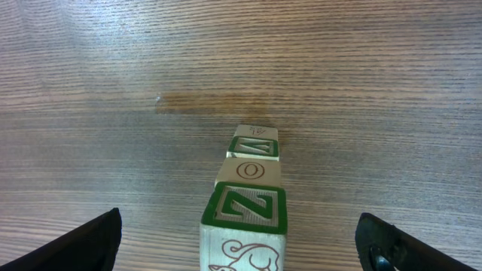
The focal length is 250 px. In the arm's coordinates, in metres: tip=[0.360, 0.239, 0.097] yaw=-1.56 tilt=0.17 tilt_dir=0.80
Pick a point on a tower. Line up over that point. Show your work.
Tower: at (245, 207)
Going straight down, the gripper lands at: (238, 224)
Gap right in the image ≈ 0.002 m
Gap up in the image ≈ 0.008 m
Image right, in the arm's axes = (cos(yaw), sin(yaw)) = (cos(-1.56), sin(-1.56)) = (0.011, -1.000)
Image up, in the arm's axes = (-sin(yaw), cos(yaw)) = (1.000, 0.011)
Move = gap right · image right + gap up · image up = 0.002 · (0.011, -1.000) + 0.008 · (1.000, 0.011) = (0.008, -0.002) m
Goal = tip + move = (0.360, 0.239) + (0.008, -0.002) = (0.368, 0.237) m
Distance to move = √(0.008² + (-0.002)²) = 0.008 m
Lined up before moving (within 0.02 m)? 0.008 < 0.02, so yes
